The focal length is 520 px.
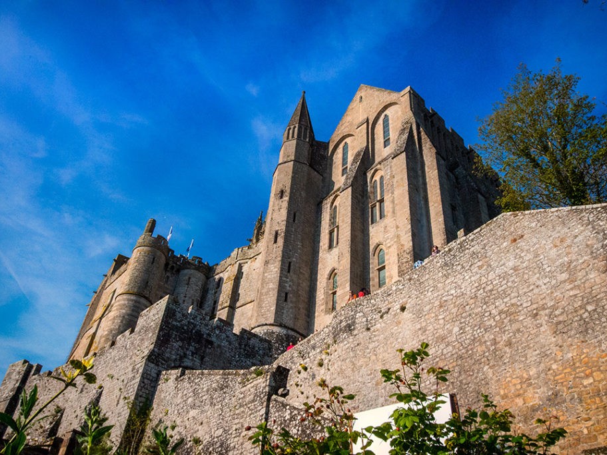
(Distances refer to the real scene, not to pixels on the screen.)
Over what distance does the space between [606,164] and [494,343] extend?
28.1ft

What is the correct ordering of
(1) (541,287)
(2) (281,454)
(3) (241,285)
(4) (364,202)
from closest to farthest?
(2) (281,454) < (1) (541,287) < (4) (364,202) < (3) (241,285)

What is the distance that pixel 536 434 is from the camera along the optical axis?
8394mm

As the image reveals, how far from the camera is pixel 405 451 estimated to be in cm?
626

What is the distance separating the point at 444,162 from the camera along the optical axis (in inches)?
1026

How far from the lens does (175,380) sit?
15.8 metres

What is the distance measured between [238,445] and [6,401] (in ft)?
65.7

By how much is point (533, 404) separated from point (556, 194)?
360 inches

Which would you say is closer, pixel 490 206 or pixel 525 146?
pixel 525 146

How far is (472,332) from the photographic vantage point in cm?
1060

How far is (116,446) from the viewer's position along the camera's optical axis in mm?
14707

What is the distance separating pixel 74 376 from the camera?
11.8 meters

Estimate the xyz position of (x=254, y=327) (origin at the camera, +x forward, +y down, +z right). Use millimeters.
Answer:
(23961, 4637, -2259)

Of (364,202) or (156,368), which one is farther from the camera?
(364,202)

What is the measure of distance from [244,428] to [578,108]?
551 inches

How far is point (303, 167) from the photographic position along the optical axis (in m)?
30.5

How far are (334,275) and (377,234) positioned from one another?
296 centimetres

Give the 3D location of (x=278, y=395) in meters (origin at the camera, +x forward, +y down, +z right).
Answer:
(12.74, 4.14, -0.63)

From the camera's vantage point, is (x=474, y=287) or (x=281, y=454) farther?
(x=474, y=287)

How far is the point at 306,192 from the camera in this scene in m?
29.6

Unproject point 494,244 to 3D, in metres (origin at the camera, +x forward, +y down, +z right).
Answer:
(11.35, 0.36, 4.18)

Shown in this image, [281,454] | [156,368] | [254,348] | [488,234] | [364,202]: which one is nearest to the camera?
[281,454]

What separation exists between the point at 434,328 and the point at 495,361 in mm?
1855
